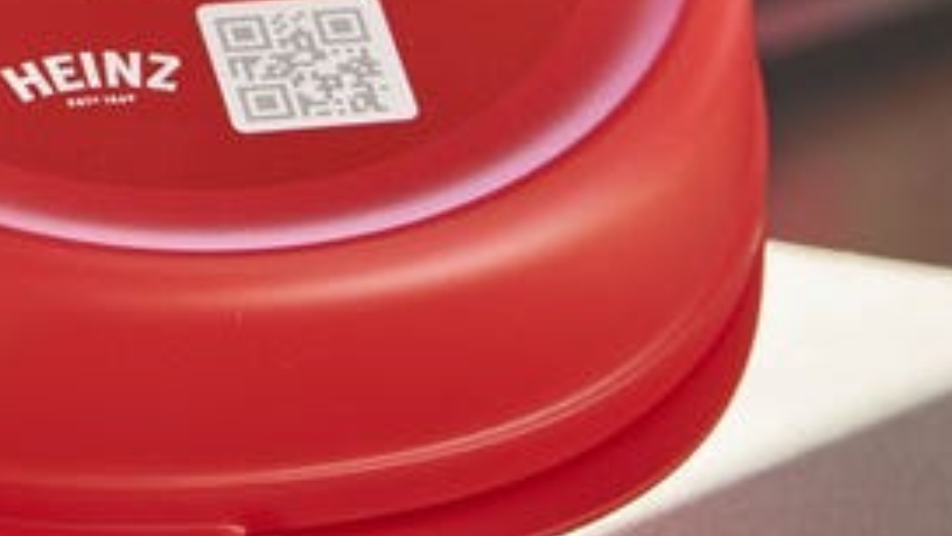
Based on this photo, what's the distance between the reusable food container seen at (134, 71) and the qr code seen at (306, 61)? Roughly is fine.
about 2 centimeters
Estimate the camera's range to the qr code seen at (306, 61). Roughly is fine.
about 68 centimeters
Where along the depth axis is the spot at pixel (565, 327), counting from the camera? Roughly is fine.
about 67 centimeters
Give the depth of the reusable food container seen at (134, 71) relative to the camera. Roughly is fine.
about 67 centimeters
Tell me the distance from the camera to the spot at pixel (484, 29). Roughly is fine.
about 69 centimeters
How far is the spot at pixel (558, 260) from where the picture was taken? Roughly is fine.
about 66 centimeters
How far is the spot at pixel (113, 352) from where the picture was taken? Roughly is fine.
about 64 centimeters
